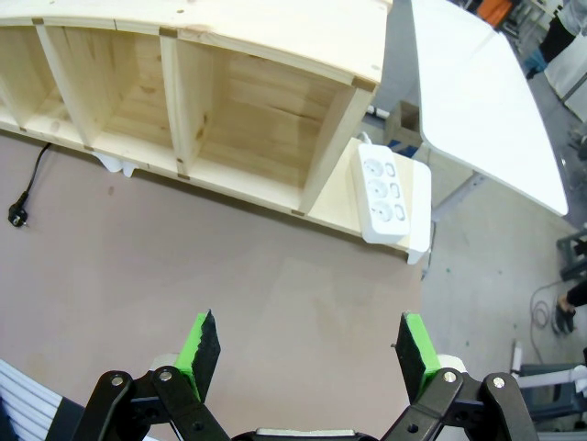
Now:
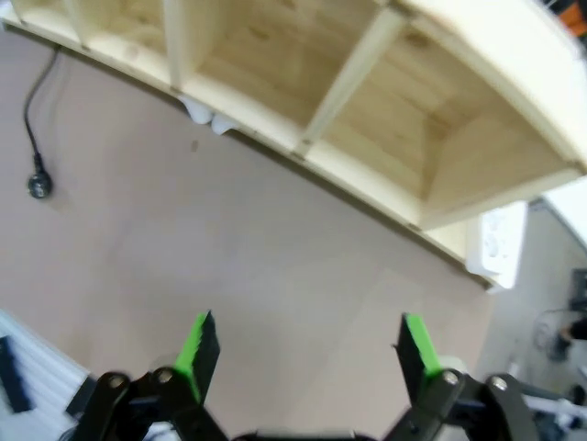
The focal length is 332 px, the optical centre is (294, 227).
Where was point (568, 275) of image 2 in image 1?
[554, 247]
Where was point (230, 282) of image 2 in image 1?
[149, 291]
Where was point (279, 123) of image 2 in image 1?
[165, 154]
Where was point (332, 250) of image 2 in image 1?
[233, 250]
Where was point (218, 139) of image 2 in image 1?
[129, 180]
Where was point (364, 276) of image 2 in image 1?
[268, 268]
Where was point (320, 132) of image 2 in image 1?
[185, 149]
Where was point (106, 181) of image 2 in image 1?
[49, 228]
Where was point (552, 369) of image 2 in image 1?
[560, 343]
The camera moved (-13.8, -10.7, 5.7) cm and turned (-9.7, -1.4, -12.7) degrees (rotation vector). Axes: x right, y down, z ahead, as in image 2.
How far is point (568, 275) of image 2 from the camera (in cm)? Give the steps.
In image 1: (554, 247)
Lens distortion: too large to triangulate
Estimated depth: about 195.6 cm
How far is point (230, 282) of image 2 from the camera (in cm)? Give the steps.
In image 1: (149, 291)
Lens distortion: too large to triangulate
Estimated depth: about 43.7 cm
